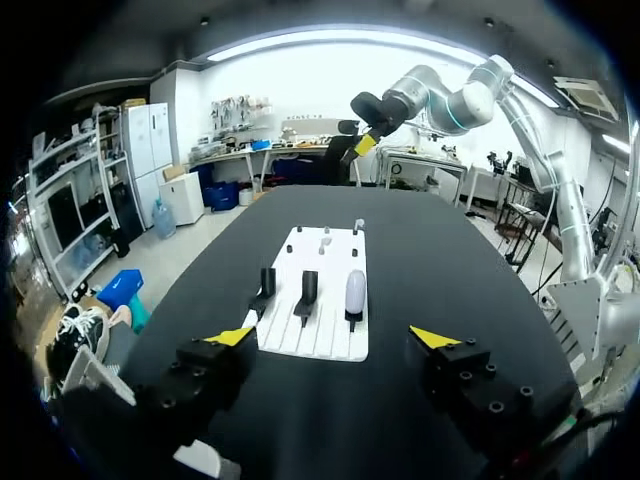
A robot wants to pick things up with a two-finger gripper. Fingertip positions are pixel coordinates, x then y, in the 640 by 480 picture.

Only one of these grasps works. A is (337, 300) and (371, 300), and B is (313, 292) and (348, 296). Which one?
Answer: A

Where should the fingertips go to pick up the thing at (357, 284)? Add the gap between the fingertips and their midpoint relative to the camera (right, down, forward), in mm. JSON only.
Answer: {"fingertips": [[335, 301], [372, 304]], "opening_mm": 45, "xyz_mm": [23, 62, 249]}

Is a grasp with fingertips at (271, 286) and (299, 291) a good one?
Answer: No

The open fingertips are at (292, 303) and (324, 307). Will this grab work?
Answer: Yes

